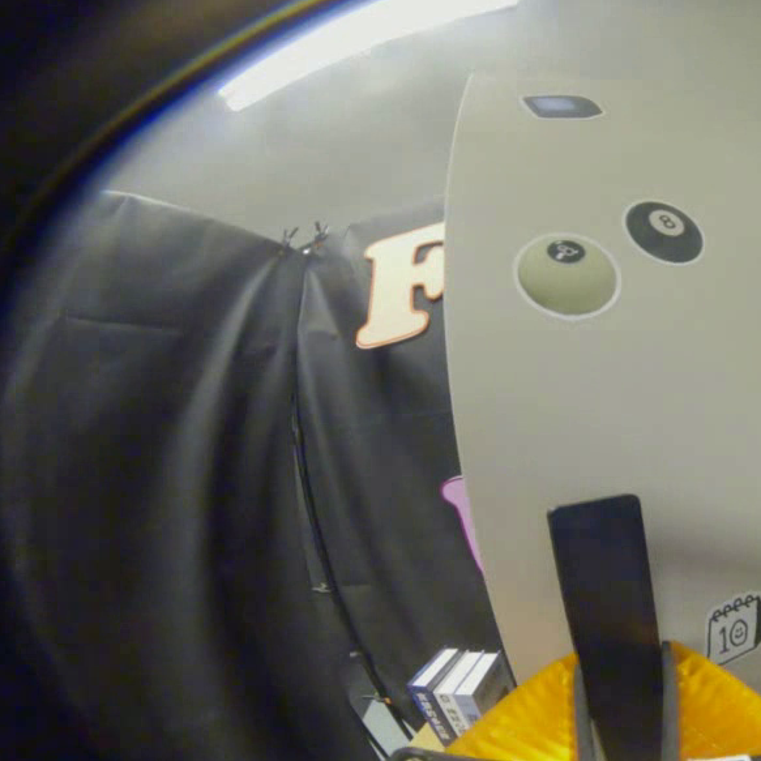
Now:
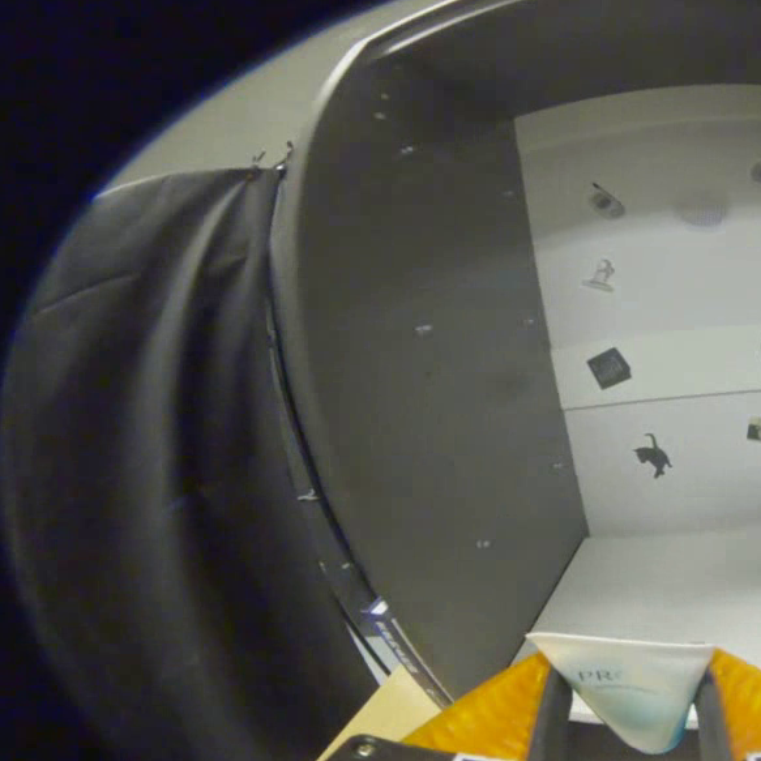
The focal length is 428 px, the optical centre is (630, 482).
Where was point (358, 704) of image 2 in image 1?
out of view
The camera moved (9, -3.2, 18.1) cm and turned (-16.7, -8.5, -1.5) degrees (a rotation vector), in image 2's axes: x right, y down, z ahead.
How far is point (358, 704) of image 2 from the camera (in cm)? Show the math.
Same point in image 1: out of view, so can't triangulate
Depth by eye ≈ 71.5 cm
